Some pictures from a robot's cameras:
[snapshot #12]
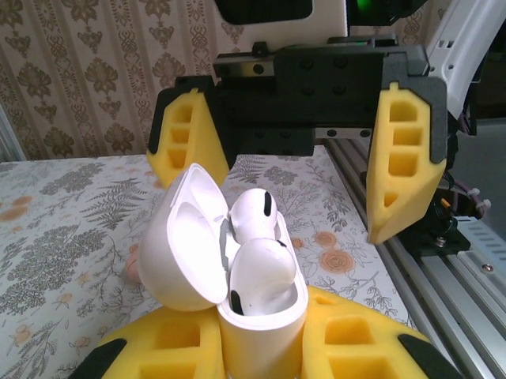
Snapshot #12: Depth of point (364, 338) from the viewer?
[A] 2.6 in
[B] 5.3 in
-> [A] 2.6 in
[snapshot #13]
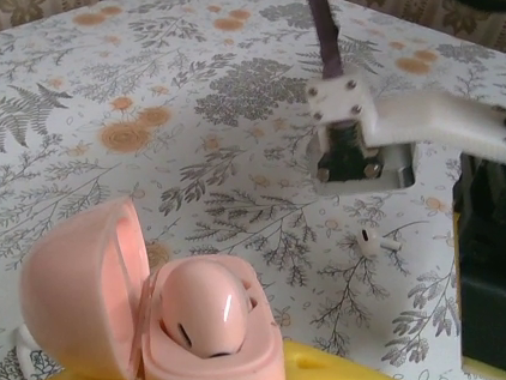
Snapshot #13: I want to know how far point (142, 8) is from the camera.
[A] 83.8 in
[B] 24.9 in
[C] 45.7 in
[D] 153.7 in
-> [B] 24.9 in
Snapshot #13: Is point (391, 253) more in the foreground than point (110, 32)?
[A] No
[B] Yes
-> [B] Yes
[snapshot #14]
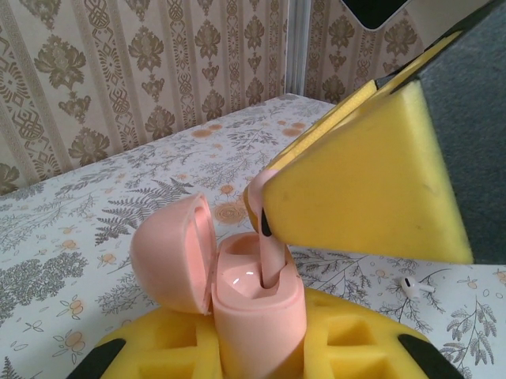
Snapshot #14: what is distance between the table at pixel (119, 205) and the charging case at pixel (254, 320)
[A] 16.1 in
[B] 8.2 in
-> [A] 16.1 in
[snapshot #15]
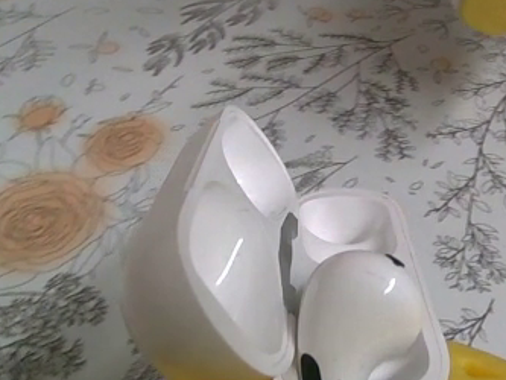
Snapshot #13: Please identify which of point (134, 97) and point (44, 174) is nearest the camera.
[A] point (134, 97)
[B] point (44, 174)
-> [B] point (44, 174)
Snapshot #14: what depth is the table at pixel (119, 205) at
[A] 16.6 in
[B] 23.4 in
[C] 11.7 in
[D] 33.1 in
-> [A] 16.6 in
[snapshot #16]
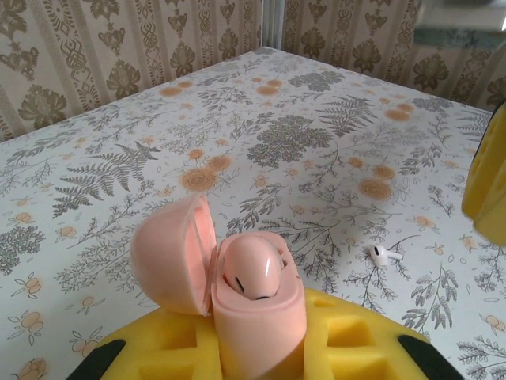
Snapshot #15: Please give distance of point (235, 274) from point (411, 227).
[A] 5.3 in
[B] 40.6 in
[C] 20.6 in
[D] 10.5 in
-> [A] 5.3 in
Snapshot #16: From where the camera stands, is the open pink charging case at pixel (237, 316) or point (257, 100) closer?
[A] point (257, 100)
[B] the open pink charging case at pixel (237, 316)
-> [B] the open pink charging case at pixel (237, 316)
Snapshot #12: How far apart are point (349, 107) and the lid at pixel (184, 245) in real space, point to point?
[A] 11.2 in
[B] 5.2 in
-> [B] 5.2 in
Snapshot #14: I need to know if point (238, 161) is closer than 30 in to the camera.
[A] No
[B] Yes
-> [B] Yes
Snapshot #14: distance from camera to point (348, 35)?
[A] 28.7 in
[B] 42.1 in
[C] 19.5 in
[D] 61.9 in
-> [A] 28.7 in
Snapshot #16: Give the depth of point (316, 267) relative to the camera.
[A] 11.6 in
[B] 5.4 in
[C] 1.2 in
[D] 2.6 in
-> [A] 11.6 in
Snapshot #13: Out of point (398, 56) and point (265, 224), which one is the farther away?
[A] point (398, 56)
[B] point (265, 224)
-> [A] point (398, 56)
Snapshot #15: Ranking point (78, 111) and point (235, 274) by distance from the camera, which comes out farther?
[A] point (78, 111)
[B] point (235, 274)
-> [A] point (78, 111)
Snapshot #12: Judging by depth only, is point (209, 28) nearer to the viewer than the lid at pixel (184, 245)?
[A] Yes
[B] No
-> [B] No
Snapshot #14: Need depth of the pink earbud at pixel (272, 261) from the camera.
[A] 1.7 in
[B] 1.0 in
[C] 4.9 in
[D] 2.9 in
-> [D] 2.9 in
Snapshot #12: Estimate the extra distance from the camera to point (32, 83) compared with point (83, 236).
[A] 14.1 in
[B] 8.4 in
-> [B] 8.4 in
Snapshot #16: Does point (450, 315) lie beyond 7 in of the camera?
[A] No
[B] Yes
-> [B] Yes
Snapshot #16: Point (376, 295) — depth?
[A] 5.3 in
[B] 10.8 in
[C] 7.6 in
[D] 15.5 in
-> [B] 10.8 in
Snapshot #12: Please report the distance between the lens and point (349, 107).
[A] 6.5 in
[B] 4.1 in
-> [A] 6.5 in
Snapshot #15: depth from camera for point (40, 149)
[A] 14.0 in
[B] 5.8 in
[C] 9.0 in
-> [C] 9.0 in
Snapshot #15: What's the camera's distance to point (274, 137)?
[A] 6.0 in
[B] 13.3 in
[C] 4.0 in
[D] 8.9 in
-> [D] 8.9 in
